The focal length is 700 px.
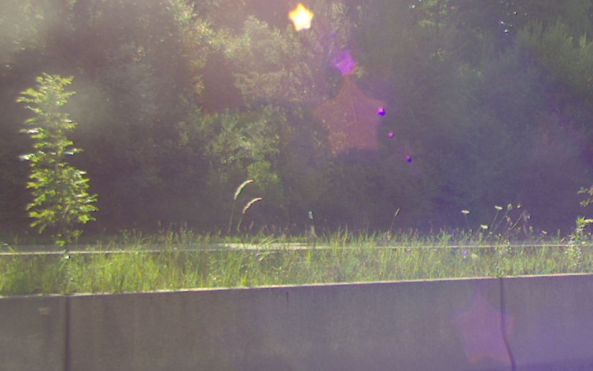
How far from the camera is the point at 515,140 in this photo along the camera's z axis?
30410 millimetres

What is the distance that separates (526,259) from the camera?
23.2 feet

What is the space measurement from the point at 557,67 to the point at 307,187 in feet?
48.6

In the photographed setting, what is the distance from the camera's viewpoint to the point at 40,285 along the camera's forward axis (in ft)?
17.2

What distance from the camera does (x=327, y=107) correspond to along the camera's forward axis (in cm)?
3016

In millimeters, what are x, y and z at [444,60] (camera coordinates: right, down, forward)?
(7052, -5749, 32834)

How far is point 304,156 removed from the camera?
2897cm

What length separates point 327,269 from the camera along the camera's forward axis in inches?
243

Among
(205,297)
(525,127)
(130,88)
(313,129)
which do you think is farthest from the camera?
(525,127)

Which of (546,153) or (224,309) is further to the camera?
(546,153)

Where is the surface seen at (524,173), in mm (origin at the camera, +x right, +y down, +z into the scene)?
(10228, -537, 30343)

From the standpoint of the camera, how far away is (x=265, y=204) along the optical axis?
92.7 ft

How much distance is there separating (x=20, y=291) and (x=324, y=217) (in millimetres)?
23514

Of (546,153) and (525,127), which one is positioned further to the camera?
(525,127)

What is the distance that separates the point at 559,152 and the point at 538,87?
13.4 feet

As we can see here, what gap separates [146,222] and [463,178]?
14121 millimetres

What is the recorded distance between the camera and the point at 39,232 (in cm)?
664

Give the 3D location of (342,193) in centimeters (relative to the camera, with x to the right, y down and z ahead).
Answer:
(195, 32, 2902)

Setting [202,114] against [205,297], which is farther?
[202,114]

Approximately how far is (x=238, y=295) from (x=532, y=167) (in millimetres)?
27270

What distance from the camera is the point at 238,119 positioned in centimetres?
3589

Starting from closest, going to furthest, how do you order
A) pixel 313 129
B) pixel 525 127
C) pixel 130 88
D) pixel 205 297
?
pixel 205 297, pixel 130 88, pixel 313 129, pixel 525 127

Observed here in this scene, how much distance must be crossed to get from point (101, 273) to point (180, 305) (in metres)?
0.62
